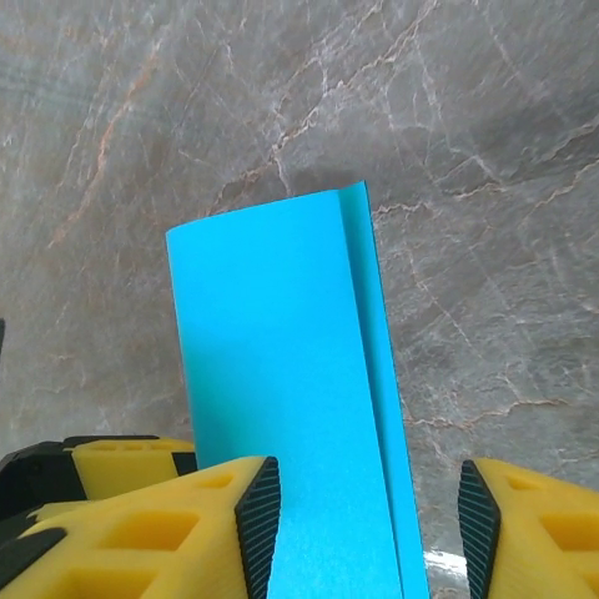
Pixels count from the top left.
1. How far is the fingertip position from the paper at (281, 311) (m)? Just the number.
0.090
